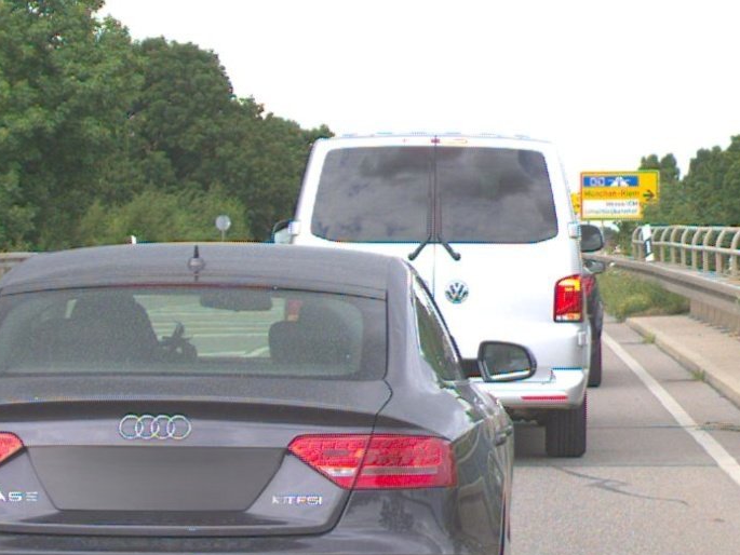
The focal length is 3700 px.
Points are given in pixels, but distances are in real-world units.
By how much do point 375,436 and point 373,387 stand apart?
340 millimetres

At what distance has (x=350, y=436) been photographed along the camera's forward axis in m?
9.65

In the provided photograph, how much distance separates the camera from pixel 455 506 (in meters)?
9.73

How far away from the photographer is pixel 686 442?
24166 millimetres

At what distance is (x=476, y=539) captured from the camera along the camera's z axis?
32.3 feet

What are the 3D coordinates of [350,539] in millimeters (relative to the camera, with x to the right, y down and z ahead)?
(-49, 675, 9623)

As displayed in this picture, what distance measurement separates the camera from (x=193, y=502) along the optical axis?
31.8 feet

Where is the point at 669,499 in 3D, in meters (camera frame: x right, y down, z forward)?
(1.57, 1.16, 19.42)

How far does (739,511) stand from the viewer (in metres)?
18.7

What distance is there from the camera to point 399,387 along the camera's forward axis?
10032 mm

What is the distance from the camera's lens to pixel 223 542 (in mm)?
9658

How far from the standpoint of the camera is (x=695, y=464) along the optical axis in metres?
21.7

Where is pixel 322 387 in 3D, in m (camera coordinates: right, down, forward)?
(-0.13, 0.29, 9.99)

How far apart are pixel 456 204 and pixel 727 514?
384 centimetres
